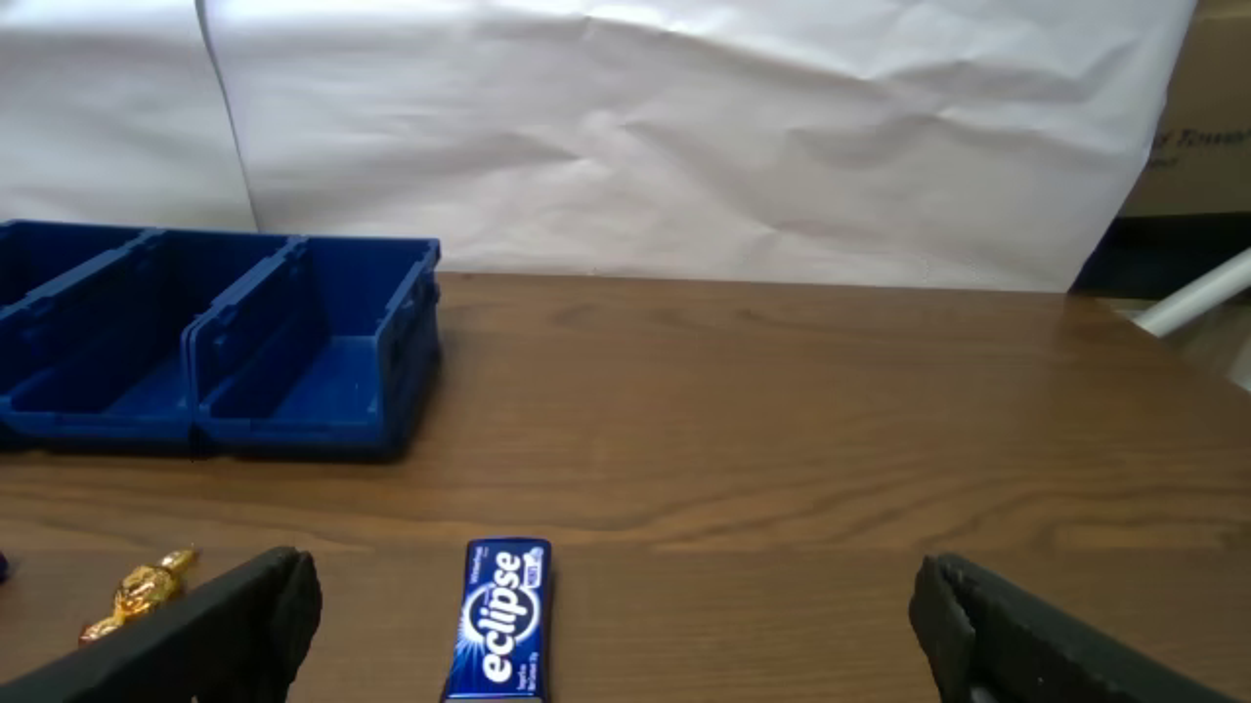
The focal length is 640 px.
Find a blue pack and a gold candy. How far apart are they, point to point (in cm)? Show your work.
Blue pack: pixel (505, 602), depth ≈ 26.8 cm
Gold candy: pixel (153, 584), depth ≈ 27.4 cm
Difference in the image plane ≈ 15.4 cm
Depth difference = 27.4 − 26.8 = 0.6 cm
Distance = √(difference in the image plane² + depth difference²) = √(15.4² + 0.6²) = 15.4 cm
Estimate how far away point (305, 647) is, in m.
0.086
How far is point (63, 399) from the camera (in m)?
0.363
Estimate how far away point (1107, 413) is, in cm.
47.3
